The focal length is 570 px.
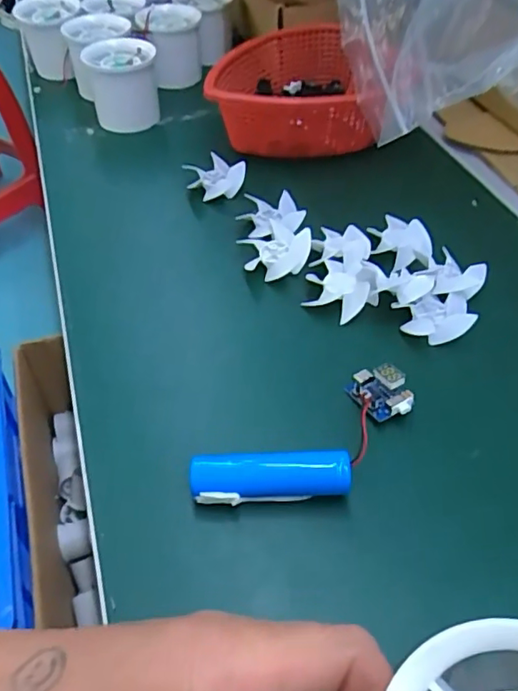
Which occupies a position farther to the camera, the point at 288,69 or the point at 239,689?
the point at 288,69

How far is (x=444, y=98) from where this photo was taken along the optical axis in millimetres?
291

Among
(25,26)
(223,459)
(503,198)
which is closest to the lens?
(223,459)

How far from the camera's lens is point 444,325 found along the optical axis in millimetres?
298

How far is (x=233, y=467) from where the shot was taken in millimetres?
237

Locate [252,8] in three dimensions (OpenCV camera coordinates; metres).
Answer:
(-0.005, -0.283, 0.484)

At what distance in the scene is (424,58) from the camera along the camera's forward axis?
28.6cm

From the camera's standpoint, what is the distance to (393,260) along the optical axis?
347mm

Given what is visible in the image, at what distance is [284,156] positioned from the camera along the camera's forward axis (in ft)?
1.40

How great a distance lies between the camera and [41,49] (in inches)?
19.86

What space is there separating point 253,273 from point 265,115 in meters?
0.13

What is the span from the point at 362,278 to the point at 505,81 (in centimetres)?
15.1

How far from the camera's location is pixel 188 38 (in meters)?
0.48

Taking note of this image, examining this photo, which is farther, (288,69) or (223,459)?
(288,69)

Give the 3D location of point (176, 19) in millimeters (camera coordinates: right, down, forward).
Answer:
(-71, -280, 495)

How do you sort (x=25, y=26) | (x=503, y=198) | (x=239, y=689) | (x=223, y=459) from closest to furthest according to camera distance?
1. (x=239, y=689)
2. (x=223, y=459)
3. (x=503, y=198)
4. (x=25, y=26)

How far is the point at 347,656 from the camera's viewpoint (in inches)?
6.04

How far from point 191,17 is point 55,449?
2.366 ft

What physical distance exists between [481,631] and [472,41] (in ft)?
0.94

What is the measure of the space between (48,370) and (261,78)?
0.64 m

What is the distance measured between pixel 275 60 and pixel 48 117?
0.20 m

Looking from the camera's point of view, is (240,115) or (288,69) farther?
(288,69)

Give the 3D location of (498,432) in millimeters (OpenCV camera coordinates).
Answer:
(113, 41, 270)
